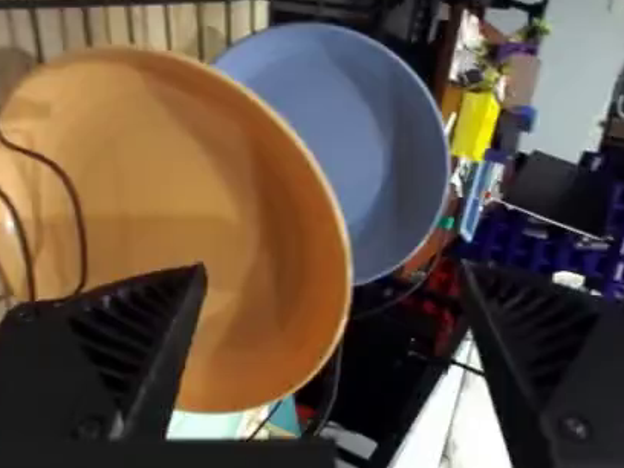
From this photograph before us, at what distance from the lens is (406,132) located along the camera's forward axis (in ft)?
1.134

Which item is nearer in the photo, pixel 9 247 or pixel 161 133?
pixel 161 133

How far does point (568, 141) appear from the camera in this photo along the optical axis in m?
3.543

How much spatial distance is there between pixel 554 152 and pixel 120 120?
3.775 m

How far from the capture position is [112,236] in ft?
0.907

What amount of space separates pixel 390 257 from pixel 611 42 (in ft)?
11.714

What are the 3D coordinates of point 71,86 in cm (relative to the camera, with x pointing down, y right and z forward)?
(-6.3, -10.2, 24.1)

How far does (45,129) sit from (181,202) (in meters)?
0.067

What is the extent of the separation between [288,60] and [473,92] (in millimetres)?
1148

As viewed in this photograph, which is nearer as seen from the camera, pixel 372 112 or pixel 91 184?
pixel 91 184

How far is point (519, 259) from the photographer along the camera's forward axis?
4048mm

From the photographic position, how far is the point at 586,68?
11.092 feet

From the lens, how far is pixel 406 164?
0.356 meters

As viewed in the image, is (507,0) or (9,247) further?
(507,0)

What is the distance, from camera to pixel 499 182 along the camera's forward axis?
2.385 metres

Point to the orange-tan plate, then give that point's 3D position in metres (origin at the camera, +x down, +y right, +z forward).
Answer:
(182,225), at (-0.004, -0.061, 0.268)

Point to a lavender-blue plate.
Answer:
(366, 149)

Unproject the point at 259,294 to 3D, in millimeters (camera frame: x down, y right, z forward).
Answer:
(29, -25, 270)

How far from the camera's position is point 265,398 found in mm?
261
